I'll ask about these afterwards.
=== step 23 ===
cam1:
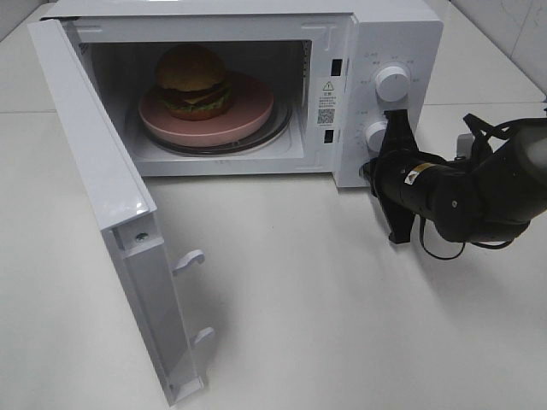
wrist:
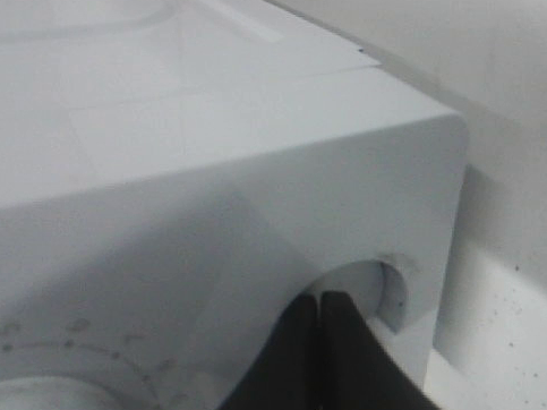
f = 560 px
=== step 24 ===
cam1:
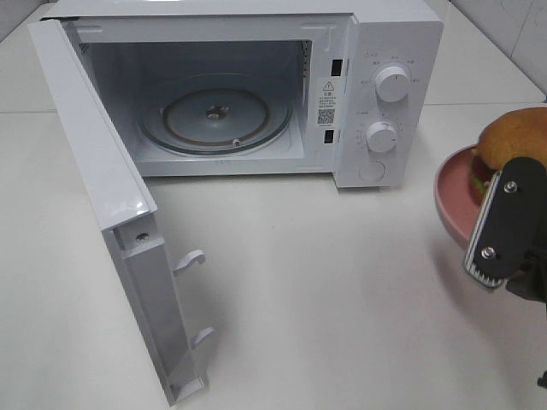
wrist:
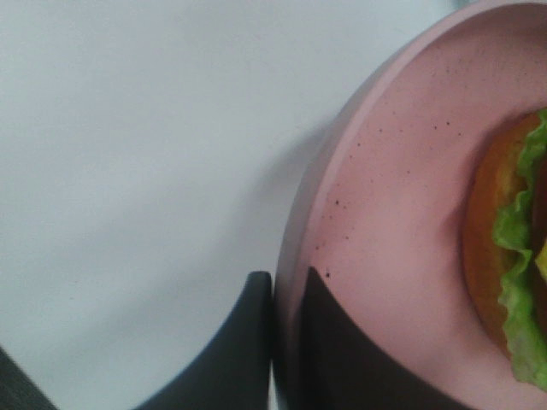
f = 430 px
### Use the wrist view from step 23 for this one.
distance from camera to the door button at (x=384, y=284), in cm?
~12.2 cm

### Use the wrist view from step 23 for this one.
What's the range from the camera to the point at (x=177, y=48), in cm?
~13.8 cm

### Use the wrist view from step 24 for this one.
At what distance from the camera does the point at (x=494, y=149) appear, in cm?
~15.5 cm

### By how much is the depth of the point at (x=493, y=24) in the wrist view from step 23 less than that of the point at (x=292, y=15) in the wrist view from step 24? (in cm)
13.7 cm

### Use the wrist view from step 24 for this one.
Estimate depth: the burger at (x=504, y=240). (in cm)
~14.1 cm

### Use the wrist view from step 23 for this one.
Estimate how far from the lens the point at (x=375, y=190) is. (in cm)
~10.7 cm

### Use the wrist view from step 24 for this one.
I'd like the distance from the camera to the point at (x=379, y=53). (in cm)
~29.5 cm

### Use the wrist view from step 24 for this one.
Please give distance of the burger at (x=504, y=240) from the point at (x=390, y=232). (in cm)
~3.6 cm

